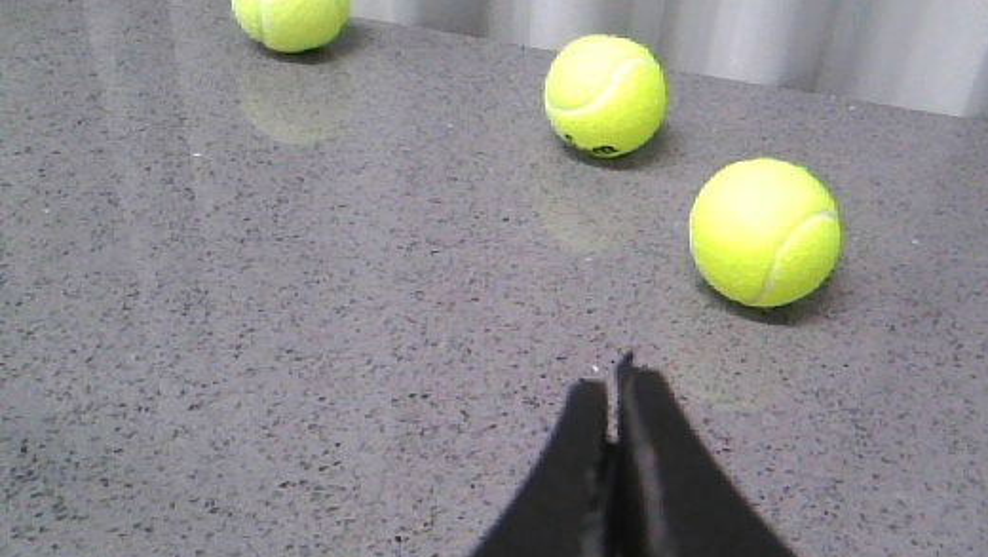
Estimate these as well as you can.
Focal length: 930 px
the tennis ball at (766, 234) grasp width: 65 mm
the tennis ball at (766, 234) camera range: 395 mm
